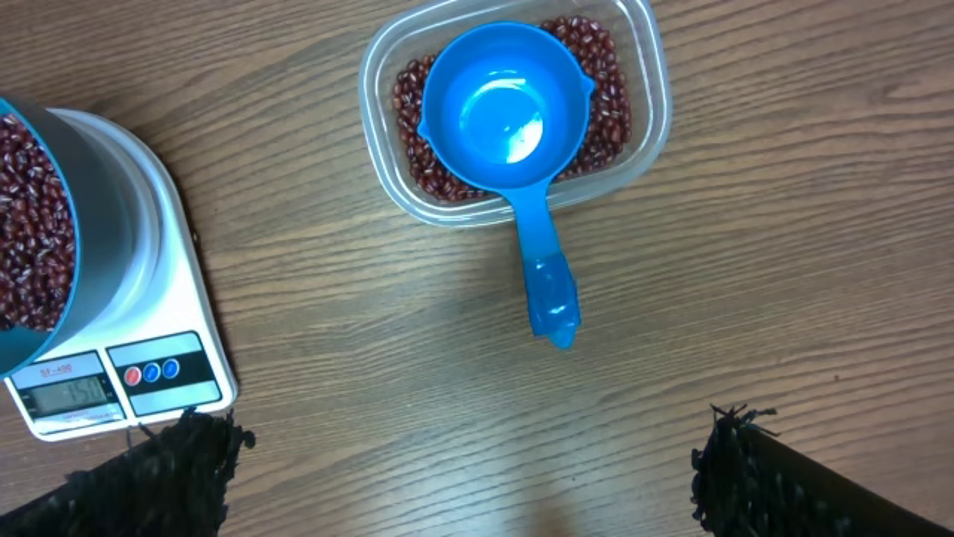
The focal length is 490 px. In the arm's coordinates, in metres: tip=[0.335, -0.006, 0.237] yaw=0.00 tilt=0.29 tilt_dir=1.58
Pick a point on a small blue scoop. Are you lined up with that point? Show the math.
Small blue scoop: pixel (509, 90)
Going straight down, the gripper lands at: (475, 268)
Gap right in the picture ≈ 0.019 m
Gap up in the picture ≈ 0.114 m
Picture right, in the arm's axes = (cos(yaw), sin(yaw)) = (cos(0.00), sin(0.00)) = (1.000, 0.000)
Picture up, in the arm's axes = (-sin(yaw), cos(yaw)) = (0.000, 1.000)
Move = gap right × picture right + gap up × picture up = 0.019 × (1.000, 0.000) + 0.114 × (0.000, 1.000) = (0.019, 0.114) m
Target = tip + move = (0.335, -0.006) + (0.019, 0.114) = (0.354, 0.108) m
Length of the move = √(0.019² + 0.114²) = 0.116 m
Lined up (within 0.02 m)? 0.116 ≥ 0.02, so no
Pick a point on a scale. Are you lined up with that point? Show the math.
Scale: pixel (140, 367)
Going straight down, the gripper lands at: (475, 268)
Gap right in the picture ≈ -0.233 m
Gap up in the picture ≈ -0.070 m
Picture right, in the arm's axes = (cos(yaw), sin(yaw)) = (cos(0.00), sin(0.00)) = (1.000, 0.000)
Picture up, in the arm's axes = (-sin(yaw), cos(yaw)) = (0.000, 1.000)
Move = gap right × picture right + gap up × picture up = -0.233 × (1.000, 0.000) + (-0.070) × (0.000, 1.000) = (-0.233, -0.070) m
Target = tip + move = (0.335, -0.006) + (-0.233, -0.070) = (0.102, -0.076) m
Length of the move = √((-0.233)² + (-0.070)²) = 0.243 m
Lined up (within 0.02 m)? 0.243 ≥ 0.02, so no
